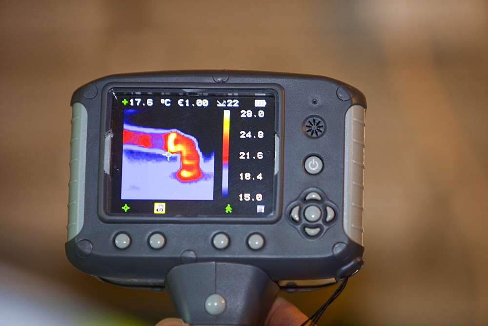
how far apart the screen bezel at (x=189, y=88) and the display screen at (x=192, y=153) about 2.9 cm
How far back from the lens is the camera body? about 30.4 cm
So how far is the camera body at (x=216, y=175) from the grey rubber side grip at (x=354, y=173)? about 5.9 cm
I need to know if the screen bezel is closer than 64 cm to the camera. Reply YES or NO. YES
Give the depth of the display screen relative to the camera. about 30.3 cm
